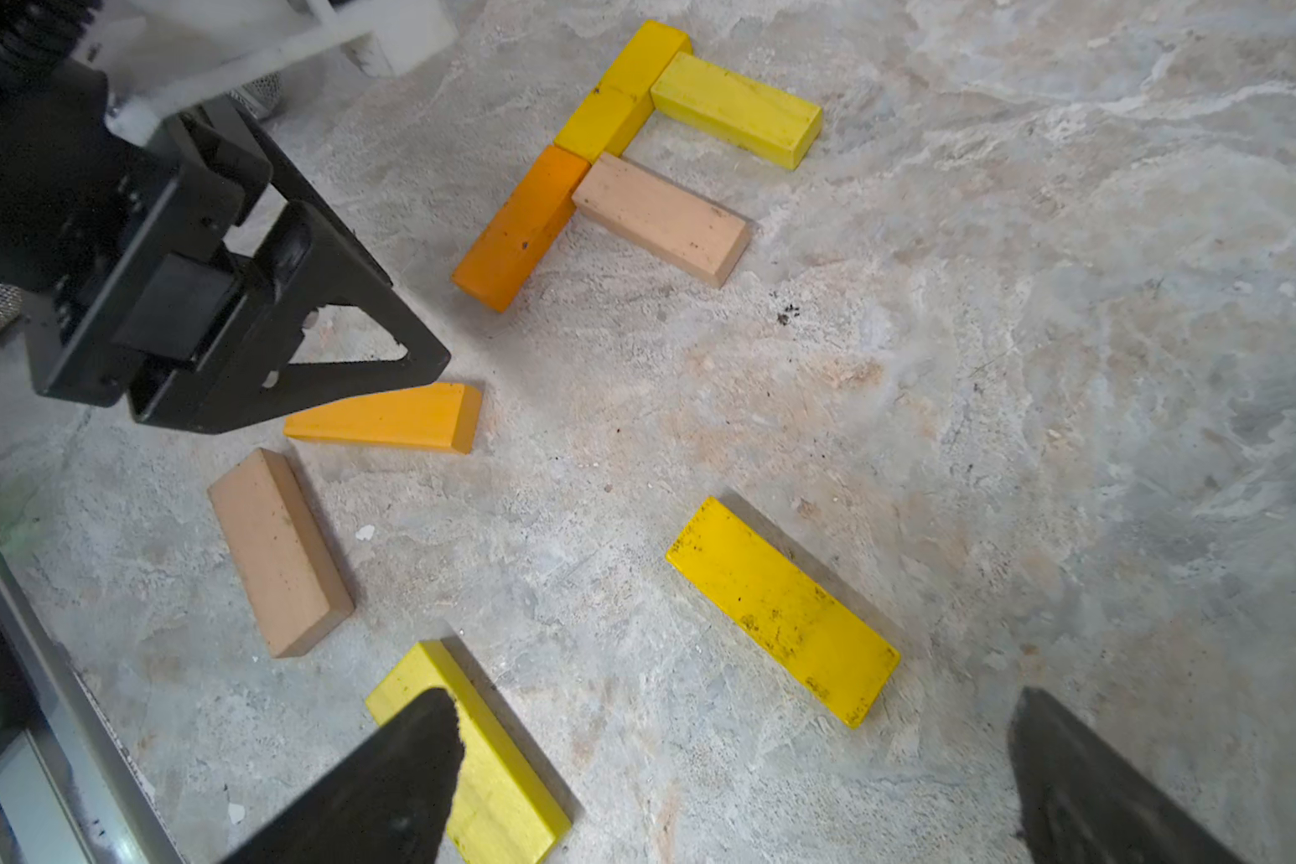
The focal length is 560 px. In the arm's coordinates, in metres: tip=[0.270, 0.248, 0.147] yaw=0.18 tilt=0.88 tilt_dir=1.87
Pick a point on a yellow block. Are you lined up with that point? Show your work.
Yellow block: at (780, 610)
Going straight down, the gripper lands at: (778, 679)
Offset right in the picture ~ 0.002 m
Offset up in the picture ~ 0.023 m
Picture right, in the arm's axes = (cos(yaw), sin(yaw)) = (cos(0.18), sin(0.18)) = (0.984, 0.179)
Picture up, in the arm's axes = (-sin(yaw), cos(yaw)) = (-0.179, 0.984)
Move = offset right * picture right + offset up * picture up = 0.002 * (0.984, 0.179) + 0.023 * (-0.179, 0.984) = (-0.002, 0.023) m
Target = tip + move = (0.270, 0.248) + (-0.002, 0.023) = (0.268, 0.271) m
Length of the move = sqrt((-0.002)**2 + 0.023**2) = 0.023 m
Lined up (within 0.02 m)? 0.023 >= 0.02, so no
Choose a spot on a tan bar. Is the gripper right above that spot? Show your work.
Tan bar: at (662, 216)
Going straight down, the gripper lands at: (778, 679)
Offset right in the picture ~ -0.050 m
Offset up in the picture ~ 0.196 m
Picture right, in the arm's axes = (cos(yaw), sin(yaw)) = (cos(0.18), sin(0.18)) = (0.984, 0.179)
Picture up, in the arm's axes = (-sin(yaw), cos(yaw)) = (-0.179, 0.984)
Move = offset right * picture right + offset up * picture up = -0.050 * (0.984, 0.179) + 0.196 * (-0.179, 0.984) = (-0.084, 0.184) m
Target = tip + move = (0.270, 0.248) + (-0.084, 0.184) = (0.186, 0.432) m
Length of the move = sqrt((-0.084)**2 + 0.184**2) = 0.202 m
Lined up (within 0.02 m)? 0.202 >= 0.02, so no
